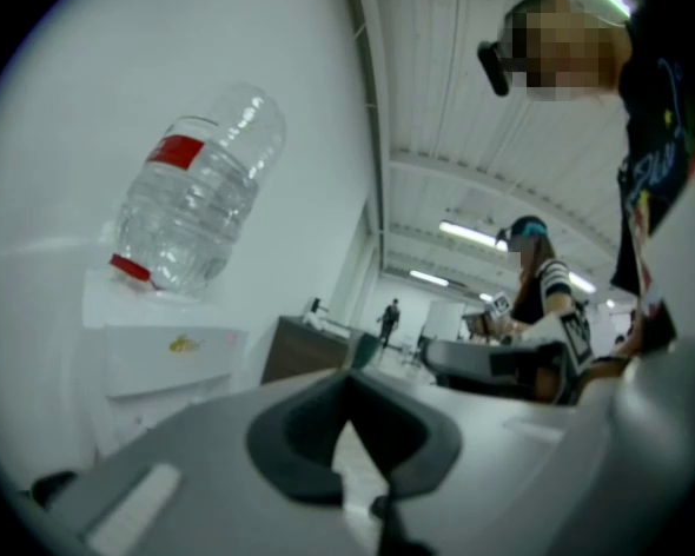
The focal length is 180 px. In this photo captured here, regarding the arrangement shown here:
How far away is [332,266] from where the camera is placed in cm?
162.8

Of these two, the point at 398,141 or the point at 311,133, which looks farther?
the point at 398,141

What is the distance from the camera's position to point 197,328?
21.8 centimetres

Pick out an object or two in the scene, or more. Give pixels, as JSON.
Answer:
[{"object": "white beamed ceiling", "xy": [487, 123]}]

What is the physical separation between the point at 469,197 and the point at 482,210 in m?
0.336

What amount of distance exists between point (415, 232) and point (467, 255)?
3.853ft

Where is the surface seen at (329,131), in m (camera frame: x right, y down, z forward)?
(-0.111, -0.896, 0.907)

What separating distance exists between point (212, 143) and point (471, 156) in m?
2.339

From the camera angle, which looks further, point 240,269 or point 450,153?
point 450,153

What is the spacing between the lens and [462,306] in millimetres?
3019

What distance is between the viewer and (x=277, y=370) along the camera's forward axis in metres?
0.965

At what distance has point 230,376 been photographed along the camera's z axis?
11.88 inches

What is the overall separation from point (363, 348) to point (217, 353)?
2330 millimetres

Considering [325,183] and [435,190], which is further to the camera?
[435,190]

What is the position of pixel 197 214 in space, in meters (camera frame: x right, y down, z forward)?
(-0.235, -0.100, 0.222)

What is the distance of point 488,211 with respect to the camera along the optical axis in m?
2.144

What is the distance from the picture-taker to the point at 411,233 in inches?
137.48

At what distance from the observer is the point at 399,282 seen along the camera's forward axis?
15.770 ft
